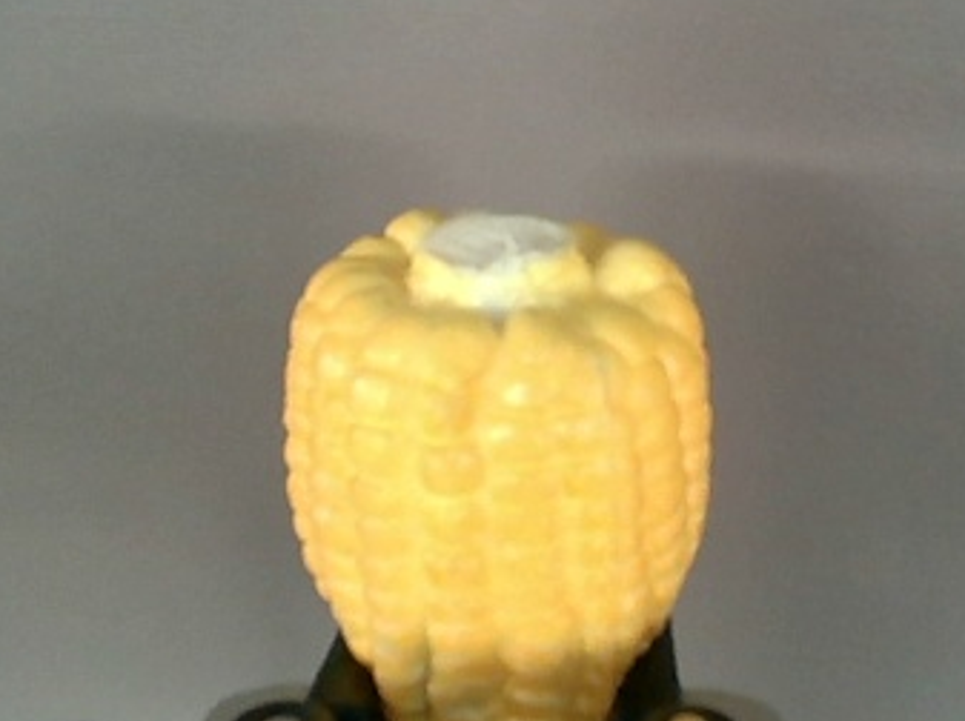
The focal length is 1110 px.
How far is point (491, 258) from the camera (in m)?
0.116
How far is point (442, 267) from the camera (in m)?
0.115
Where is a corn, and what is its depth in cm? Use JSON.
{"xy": [499, 404], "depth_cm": 10.6}
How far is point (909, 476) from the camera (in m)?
0.250
